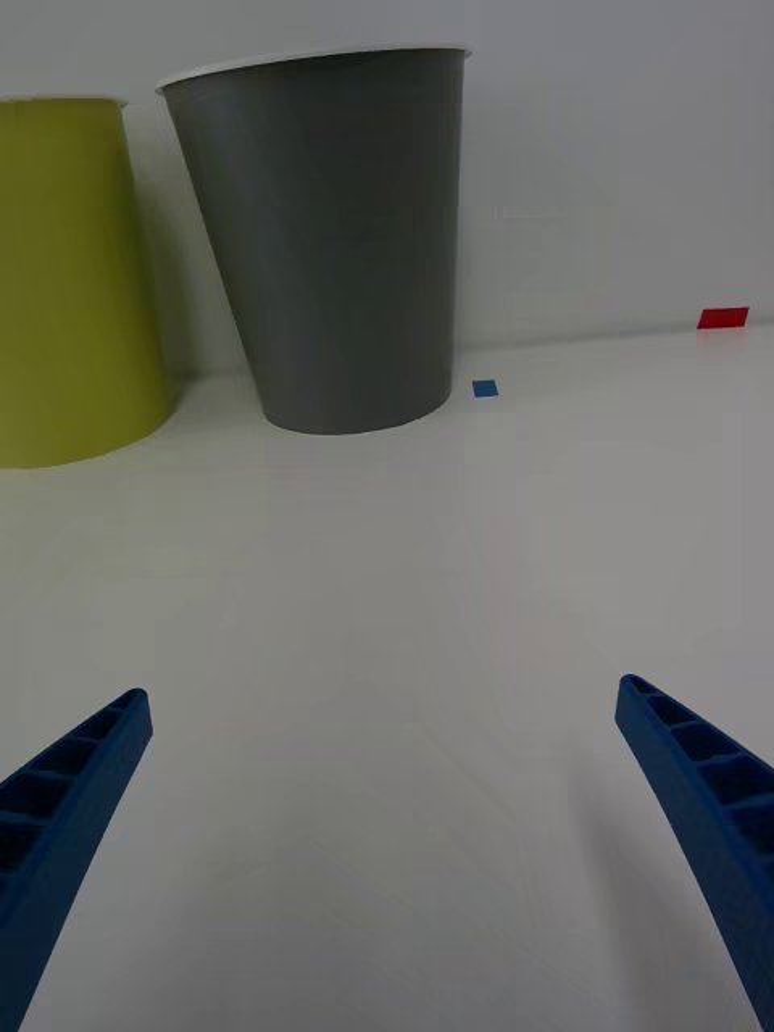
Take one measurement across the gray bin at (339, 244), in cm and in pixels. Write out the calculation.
Real size ≈ 22.8 cm
Edge pixels: (312, 52), (332, 434)
Apparent size = √((332 − 312)² + (434 − 52)²) = 383 px
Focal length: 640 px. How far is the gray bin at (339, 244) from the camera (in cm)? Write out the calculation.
Depth = focal length × real size ÷ apparent size = 640 × 22.8 ÷ 383 = 38.1 cm
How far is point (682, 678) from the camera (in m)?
0.240
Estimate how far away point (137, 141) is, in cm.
51.0
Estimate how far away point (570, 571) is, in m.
0.302
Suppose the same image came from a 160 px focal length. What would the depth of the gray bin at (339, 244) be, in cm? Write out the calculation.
Depth = focal length × real size ÷ apparent size = 160 × 22.8 ÷ 383 = 9.5 cm
